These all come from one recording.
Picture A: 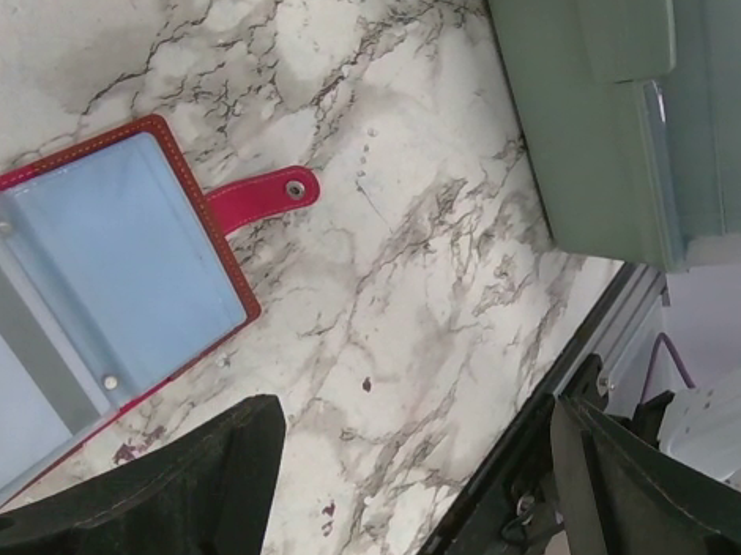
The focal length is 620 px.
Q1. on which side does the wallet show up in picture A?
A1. left

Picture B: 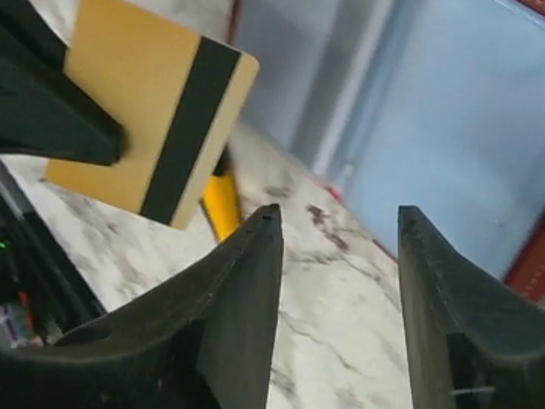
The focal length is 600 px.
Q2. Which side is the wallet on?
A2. right

